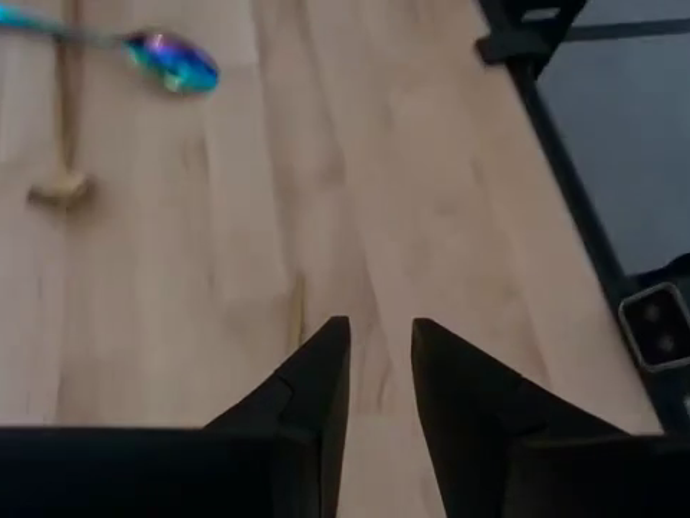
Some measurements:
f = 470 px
**Question:** Which is the more distant of point (281, 295) and point (59, 97)? Tell me briefly.
**Answer:** Comparing how far point (281, 295) and point (59, 97) are from the camera, the farther is point (59, 97).

**Question:** Which has the larger distance to the camera, point (465, 243) or point (613, 203)? Tell me briefly.
**Answer:** Of point (465, 243) and point (613, 203), the more remote from the camera is point (613, 203).

**Question:** Estimate the distance that separates point (281, 295) and point (186, 335). Tell me briefly.
**Answer:** The distance separating point (281, 295) and point (186, 335) is roughly 6.1 centimeters.

**Question:** Let me check the distance from point (498, 305) to point (465, 243). Tell me briefly.
**Answer:** Measured in 3D, the distance from point (498, 305) to point (465, 243) is 4.7 centimeters.

**Question:** Has point (186, 335) got more than 20 centimeters of space between it and the camera?
**Answer:** Yep

**Question:** How much distance separates the camera from point (0, 370)? Tell me briefly.
**Answer:** From the viewpoint of this photo, point (0, 370) is 25.7 centimeters away.

**Question:** What depth does the camera see point (498, 305) at? Tell me briefly.
**Answer:** In camera coordinates, point (498, 305) has a depth of 30.1 centimeters.

